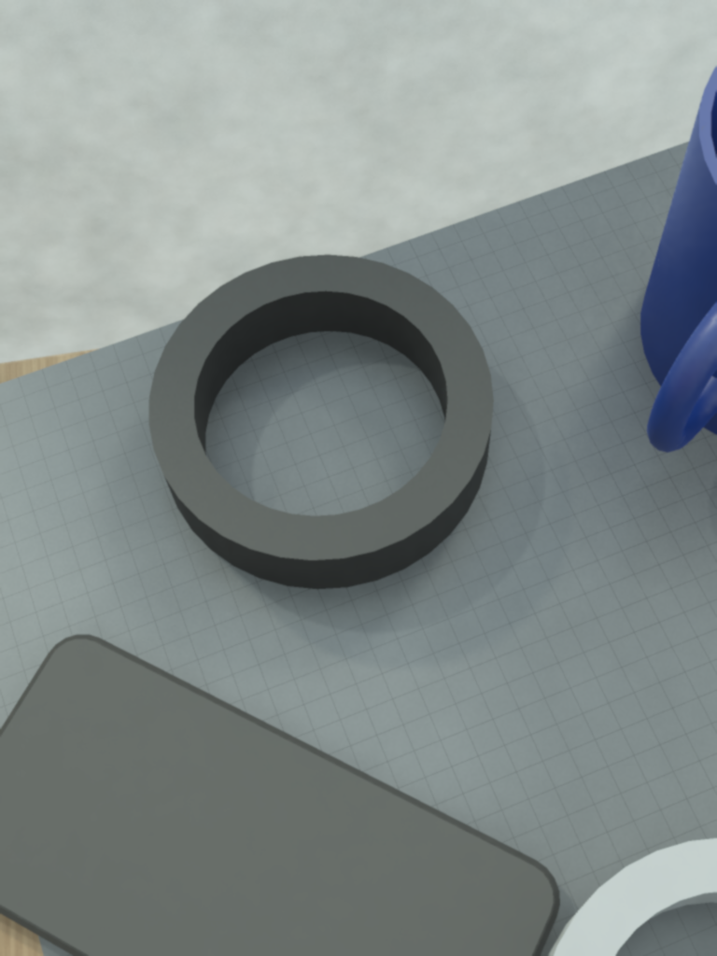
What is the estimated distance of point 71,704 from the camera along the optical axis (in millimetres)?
371

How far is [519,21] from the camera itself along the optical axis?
75.5cm

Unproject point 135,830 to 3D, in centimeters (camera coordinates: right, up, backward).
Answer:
(-6.0, -9.6, -35.5)

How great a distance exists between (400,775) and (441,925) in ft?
0.141

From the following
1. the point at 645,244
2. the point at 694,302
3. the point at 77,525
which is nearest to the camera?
the point at 694,302

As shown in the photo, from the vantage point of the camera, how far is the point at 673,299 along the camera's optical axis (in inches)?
14.97

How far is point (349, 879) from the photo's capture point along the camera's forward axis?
0.347 metres

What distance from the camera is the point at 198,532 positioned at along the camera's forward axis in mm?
394

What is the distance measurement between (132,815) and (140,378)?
0.141 m

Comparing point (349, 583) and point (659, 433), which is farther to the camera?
point (349, 583)

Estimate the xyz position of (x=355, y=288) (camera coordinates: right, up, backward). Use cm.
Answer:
(-0.1, 5.9, -40.6)

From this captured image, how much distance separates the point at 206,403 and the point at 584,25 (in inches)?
18.31

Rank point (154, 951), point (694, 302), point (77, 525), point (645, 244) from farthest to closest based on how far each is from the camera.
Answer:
1. point (645, 244)
2. point (77, 525)
3. point (694, 302)
4. point (154, 951)

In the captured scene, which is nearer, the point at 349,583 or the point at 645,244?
the point at 349,583

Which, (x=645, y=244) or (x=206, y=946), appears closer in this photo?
(x=206, y=946)

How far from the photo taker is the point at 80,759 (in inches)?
14.33

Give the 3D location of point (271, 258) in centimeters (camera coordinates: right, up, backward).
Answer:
(-6.2, 15.6, -92.9)

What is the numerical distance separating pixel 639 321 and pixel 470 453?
0.085 metres

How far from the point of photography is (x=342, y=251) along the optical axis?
3.067 ft

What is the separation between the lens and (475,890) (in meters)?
0.345

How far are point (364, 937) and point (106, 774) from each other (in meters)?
0.083

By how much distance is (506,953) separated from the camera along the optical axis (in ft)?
1.109

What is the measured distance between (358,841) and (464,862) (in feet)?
0.095
